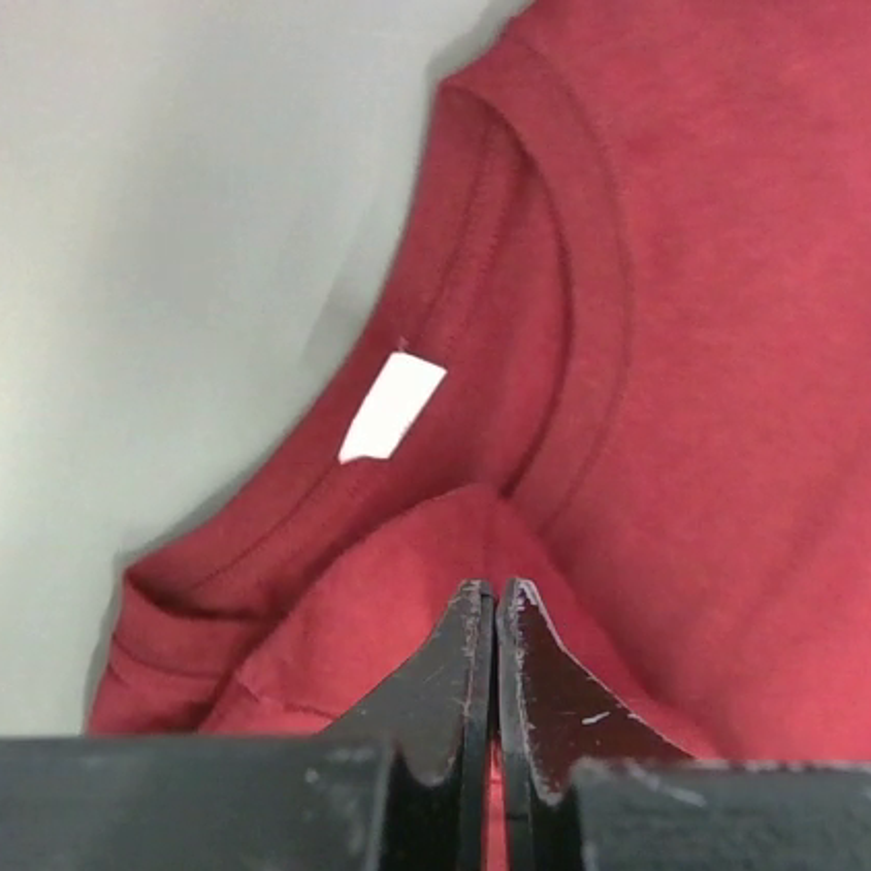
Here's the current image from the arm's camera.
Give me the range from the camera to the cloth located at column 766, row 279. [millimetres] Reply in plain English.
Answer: From the viewpoint of this photo, the cloth located at column 766, row 279 is 253 mm away.
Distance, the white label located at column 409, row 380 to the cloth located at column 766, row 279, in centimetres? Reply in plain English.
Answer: The white label located at column 409, row 380 and the cloth located at column 766, row 279 are 11.8 cm apart.
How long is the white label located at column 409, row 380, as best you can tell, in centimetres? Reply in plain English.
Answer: The estimated length of the white label located at column 409, row 380 is 3.3 cm.
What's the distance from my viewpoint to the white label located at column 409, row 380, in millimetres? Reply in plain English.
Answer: In this image, the depth of the white label located at column 409, row 380 is roughly 233 mm.
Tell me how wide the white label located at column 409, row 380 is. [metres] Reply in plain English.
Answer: For the white label located at column 409, row 380, the width is 0.016 m.
